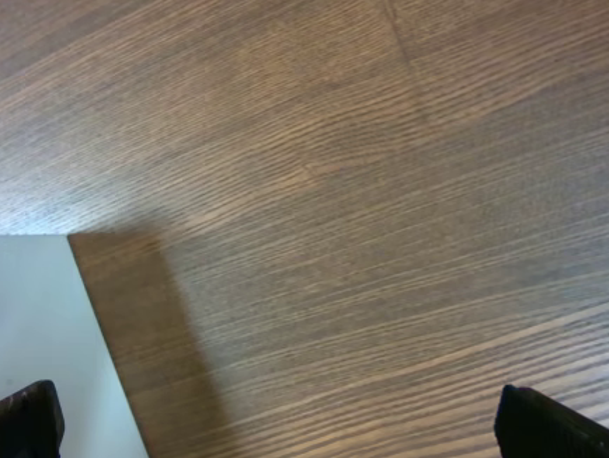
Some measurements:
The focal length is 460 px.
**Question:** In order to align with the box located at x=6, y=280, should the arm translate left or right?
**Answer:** Left

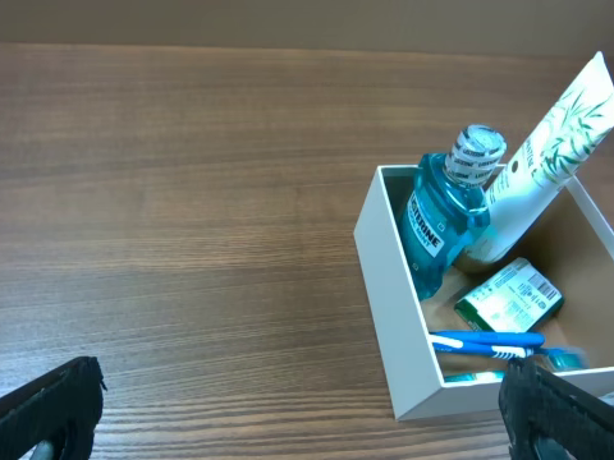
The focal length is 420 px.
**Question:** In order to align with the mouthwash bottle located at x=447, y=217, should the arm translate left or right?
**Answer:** Right

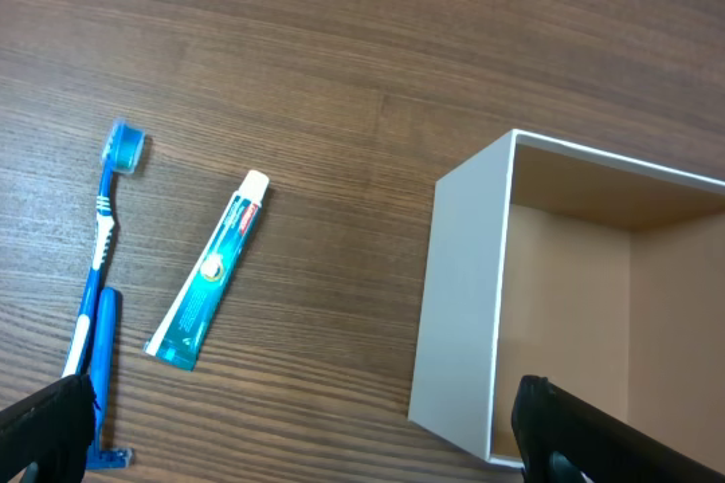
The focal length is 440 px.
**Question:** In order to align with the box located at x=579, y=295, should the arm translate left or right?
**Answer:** Right

